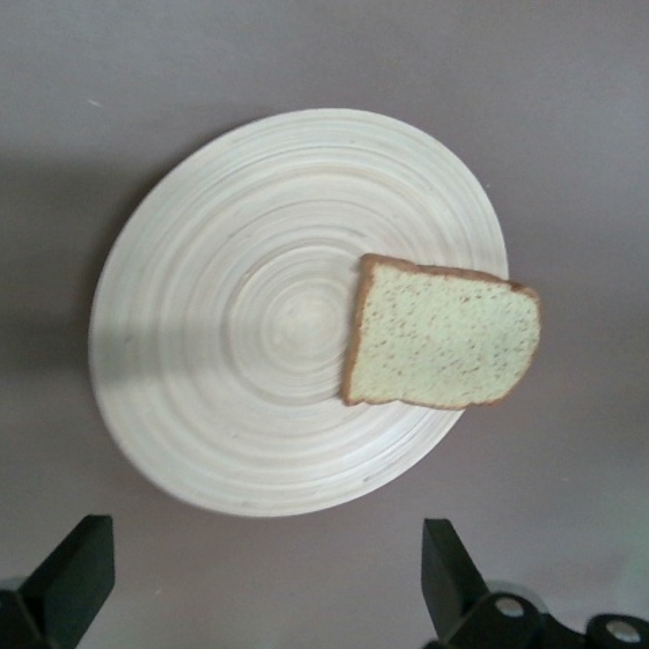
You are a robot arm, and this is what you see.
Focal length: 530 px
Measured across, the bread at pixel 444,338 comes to 5.6 inches.
